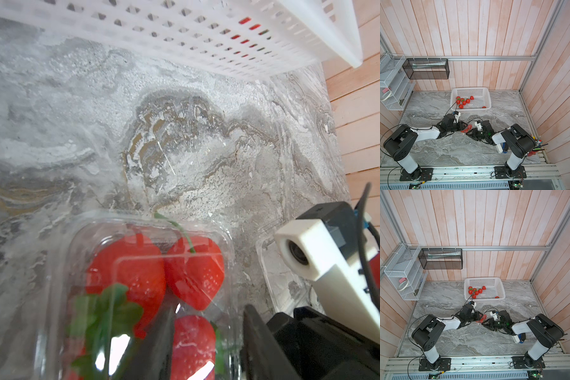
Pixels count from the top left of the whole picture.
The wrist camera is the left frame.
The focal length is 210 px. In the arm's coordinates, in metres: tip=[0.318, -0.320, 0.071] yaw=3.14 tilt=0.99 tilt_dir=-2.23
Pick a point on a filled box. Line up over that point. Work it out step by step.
Filled box: at (63, 263)
Where the gripper would land: (172, 304)
Offset right in the image ≈ -0.049 m
Offset up in the image ≈ 0.021 m
Image right, in the arm's axes = (cos(yaw), sin(yaw)) = (cos(3.14), sin(3.14)) = (-1.000, 0.002)
Image up, in the arm's axes = (-sin(yaw), cos(yaw)) = (-0.002, -1.000)
Move = offset right * image right + offset up * image up = -0.049 * (-1.000, 0.002) + 0.021 * (-0.002, -1.000) = (0.049, -0.021) m
New position = tip + move = (0.318, -0.320) + (0.049, -0.021) = (0.367, -0.341) m
Length of the move = sqrt(0.049^2 + (-0.021)^2) = 0.053 m
Already lined up (within 0.02 m)? 0.053 >= 0.02, so no
